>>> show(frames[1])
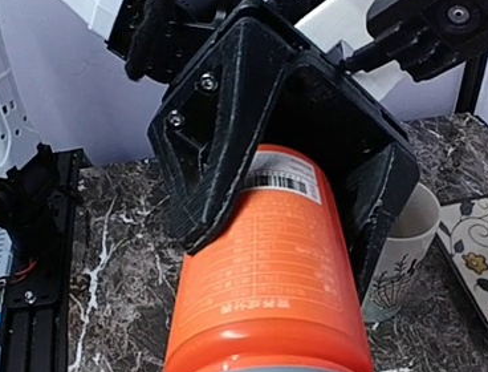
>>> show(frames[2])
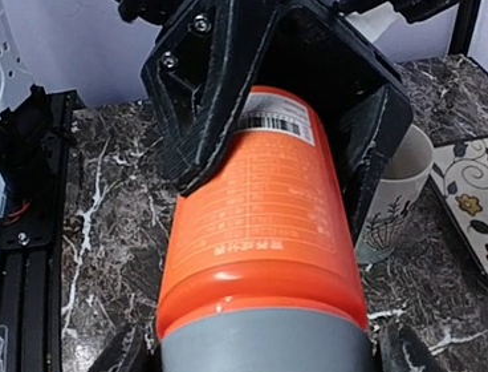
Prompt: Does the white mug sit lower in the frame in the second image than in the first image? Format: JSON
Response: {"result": "no"}

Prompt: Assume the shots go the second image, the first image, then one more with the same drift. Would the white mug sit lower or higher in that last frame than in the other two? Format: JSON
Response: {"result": "lower"}

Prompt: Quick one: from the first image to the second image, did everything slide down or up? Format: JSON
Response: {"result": "up"}

